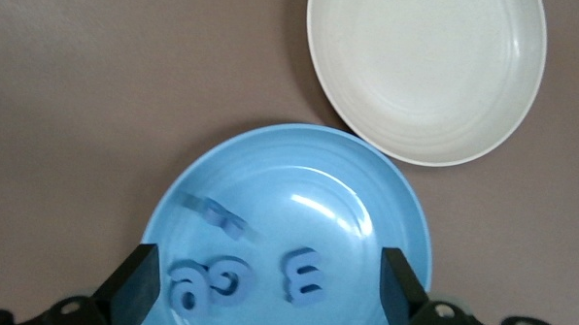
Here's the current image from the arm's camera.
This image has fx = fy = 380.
Q: The blue plate at (x=296, y=206) is to the right of the end effector, true? True or false?
A: true
Q: How deep is the blue plate at (x=296, y=206) relative to the fingertips, in the gripper's pointing direction in centimetres?
A: The forward offset of the blue plate at (x=296, y=206) from the gripper's fingertips along the tool axis is 10.1 centimeters.
